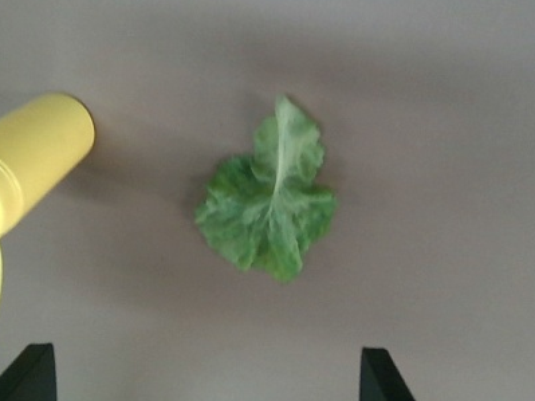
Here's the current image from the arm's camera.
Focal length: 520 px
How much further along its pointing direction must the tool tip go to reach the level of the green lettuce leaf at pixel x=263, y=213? For the fingertips to be even with the green lettuce leaf at pixel x=263, y=213, the arm must advance 29.0 centimeters.
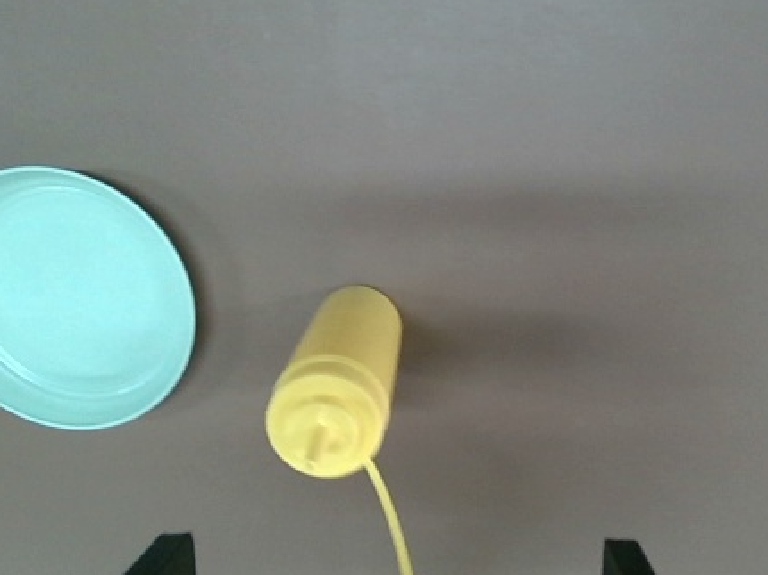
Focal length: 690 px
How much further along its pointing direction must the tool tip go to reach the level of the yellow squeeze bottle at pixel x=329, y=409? For the fingertips to be even with the yellow squeeze bottle at pixel x=329, y=409, the arm must advance 18.9 centimeters.
